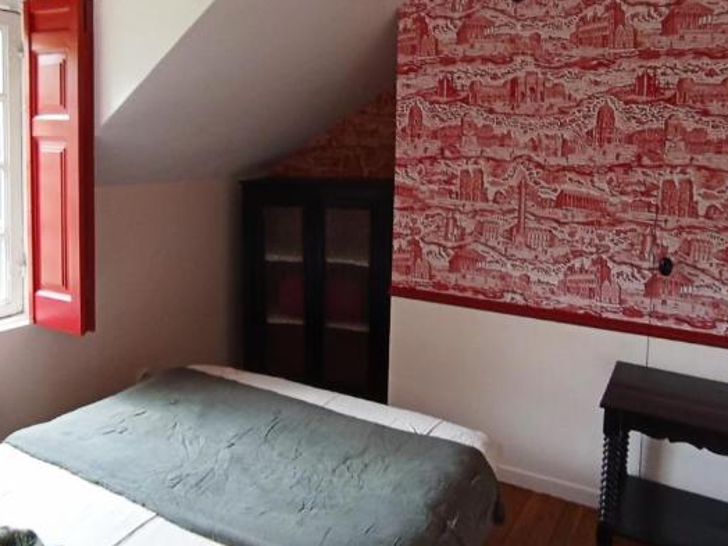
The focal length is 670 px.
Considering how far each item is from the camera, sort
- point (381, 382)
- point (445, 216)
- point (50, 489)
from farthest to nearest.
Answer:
1. point (381, 382)
2. point (445, 216)
3. point (50, 489)

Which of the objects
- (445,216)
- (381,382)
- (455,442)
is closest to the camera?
(455,442)

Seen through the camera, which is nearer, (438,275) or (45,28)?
(45,28)

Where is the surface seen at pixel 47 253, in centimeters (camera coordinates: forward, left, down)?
(273, 130, -9)

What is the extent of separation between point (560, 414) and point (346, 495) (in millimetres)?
1287

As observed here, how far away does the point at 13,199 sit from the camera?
283 centimetres

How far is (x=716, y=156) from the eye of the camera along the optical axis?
2.61 meters

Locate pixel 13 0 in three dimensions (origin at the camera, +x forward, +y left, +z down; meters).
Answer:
(2.55, 1.41, -1.09)

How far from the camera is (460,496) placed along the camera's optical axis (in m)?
2.22

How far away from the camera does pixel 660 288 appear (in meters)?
2.80

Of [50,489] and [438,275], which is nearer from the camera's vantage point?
[50,489]

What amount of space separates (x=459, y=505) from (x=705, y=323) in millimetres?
1302

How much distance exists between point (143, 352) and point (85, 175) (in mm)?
1271

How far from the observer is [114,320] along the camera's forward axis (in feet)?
11.1

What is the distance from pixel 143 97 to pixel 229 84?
0.40 meters

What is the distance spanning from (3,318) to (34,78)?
1.03 metres

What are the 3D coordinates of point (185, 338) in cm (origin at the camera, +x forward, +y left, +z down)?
(385, 101, 35)

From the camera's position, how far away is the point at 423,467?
230cm

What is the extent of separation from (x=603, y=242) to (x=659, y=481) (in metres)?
0.99

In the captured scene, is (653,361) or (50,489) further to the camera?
(653,361)

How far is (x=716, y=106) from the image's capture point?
101 inches

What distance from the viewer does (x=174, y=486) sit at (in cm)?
215

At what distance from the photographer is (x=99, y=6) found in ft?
8.15
